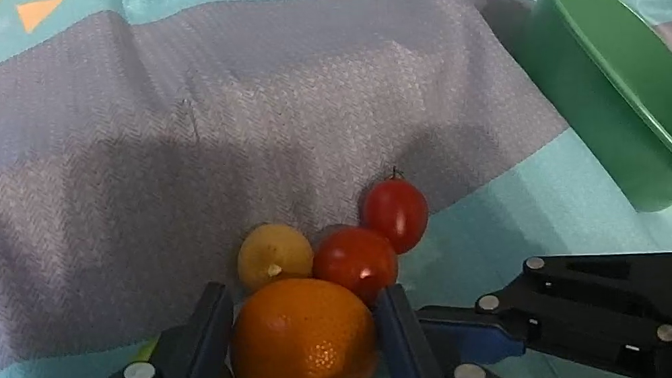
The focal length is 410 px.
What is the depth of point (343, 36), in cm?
19.9
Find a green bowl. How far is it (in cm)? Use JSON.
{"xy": [595, 59], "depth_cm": 17.5}
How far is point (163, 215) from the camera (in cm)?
13.7
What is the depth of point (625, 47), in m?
0.284
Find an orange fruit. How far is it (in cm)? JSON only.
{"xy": [303, 341], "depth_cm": 10.3}
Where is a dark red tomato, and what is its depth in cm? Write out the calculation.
Location: (355, 260)
Edge pixels: (322, 242), (395, 281)
Apparent size = sqrt((395 - 322)^2 + (281 - 242)^2) = 83 px
Physical size ≈ 2.9 cm
Distance from the camera = focal length * physical size / apparent size = 410 * 2.9 / 83 = 14.3 cm
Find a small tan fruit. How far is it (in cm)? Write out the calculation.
Location: (273, 254)
Edge pixels: (238, 263), (310, 244)
Apparent size = sqrt((310 - 238)^2 + (263 - 244)^2) = 74 px
Physical size ≈ 2.6 cm
Distance from the camera = focal length * physical size / apparent size = 410 * 2.6 / 74 = 14.4 cm
